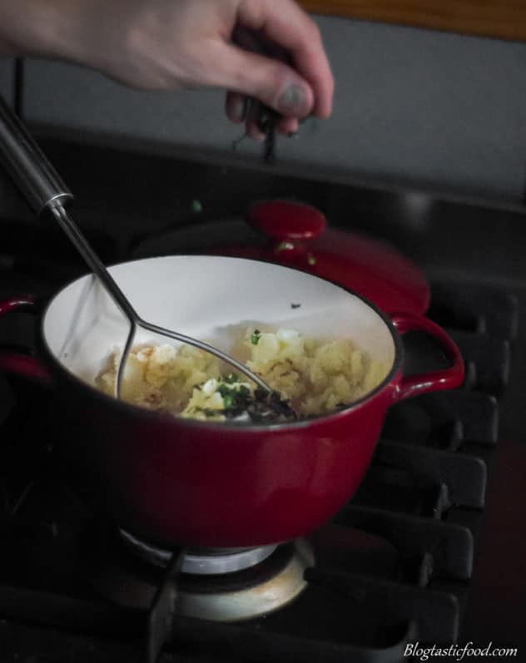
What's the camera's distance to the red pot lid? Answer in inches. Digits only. 37.7
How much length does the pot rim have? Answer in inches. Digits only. 6.8
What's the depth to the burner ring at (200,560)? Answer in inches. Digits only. 29.5
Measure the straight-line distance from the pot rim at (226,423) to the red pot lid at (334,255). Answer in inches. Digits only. 12.3
